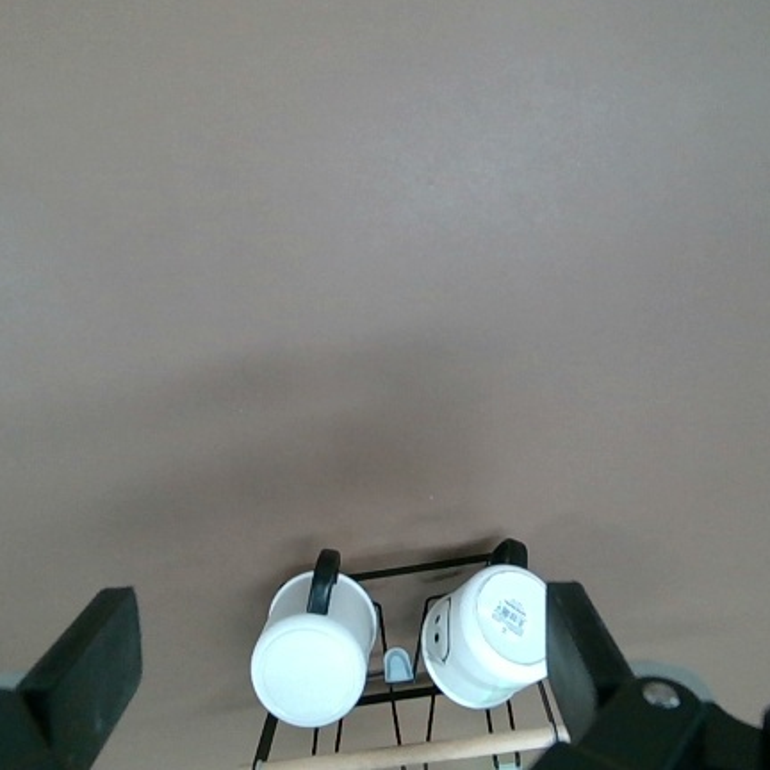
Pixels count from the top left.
The width across the cup at (316, 644) works out to 80 millimetres.
From one end to the other, the cup at (316, 644) is roughly 118 millimetres.
